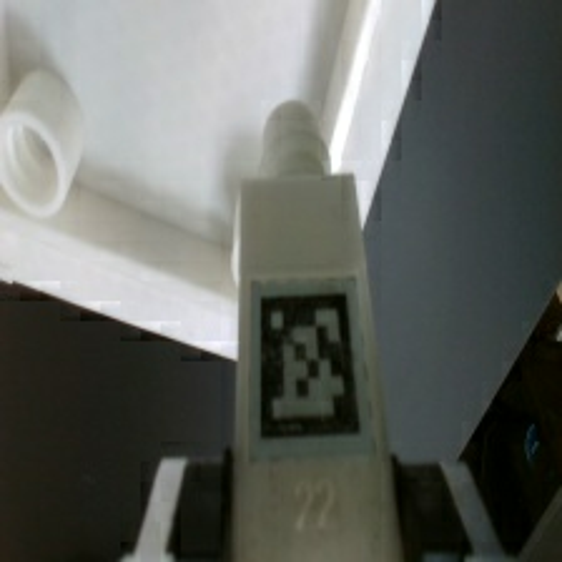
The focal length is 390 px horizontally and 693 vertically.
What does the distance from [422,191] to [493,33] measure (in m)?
0.056

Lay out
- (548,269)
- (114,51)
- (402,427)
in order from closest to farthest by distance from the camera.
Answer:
(114,51) → (548,269) → (402,427)

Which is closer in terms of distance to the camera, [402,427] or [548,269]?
[548,269]

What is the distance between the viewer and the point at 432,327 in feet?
0.872

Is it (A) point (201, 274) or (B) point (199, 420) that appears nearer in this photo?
(A) point (201, 274)

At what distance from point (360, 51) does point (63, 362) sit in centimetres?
22.6

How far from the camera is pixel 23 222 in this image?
0.657 feet

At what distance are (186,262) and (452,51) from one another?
150 millimetres

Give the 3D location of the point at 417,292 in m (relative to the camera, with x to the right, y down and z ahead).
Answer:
(0.085, 0.006, 0.254)

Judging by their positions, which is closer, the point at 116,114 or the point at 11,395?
the point at 116,114

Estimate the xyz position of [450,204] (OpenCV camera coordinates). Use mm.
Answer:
(96, -24, 230)

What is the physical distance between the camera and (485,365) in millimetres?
280

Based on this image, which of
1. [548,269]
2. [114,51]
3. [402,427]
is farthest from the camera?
[402,427]

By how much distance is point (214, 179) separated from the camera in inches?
8.61

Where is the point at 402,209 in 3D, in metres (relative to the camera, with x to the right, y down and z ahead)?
(0.068, -0.022, 0.231)

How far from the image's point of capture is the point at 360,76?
0.171 m

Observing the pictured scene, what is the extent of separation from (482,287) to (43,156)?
25.4 cm

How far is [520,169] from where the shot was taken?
0.729 ft

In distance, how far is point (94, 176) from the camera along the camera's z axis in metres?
0.214

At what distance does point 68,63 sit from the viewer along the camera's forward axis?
193mm

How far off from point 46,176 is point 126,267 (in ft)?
0.144

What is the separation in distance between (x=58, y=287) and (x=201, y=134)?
0.288ft

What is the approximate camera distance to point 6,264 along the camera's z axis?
8.06 inches
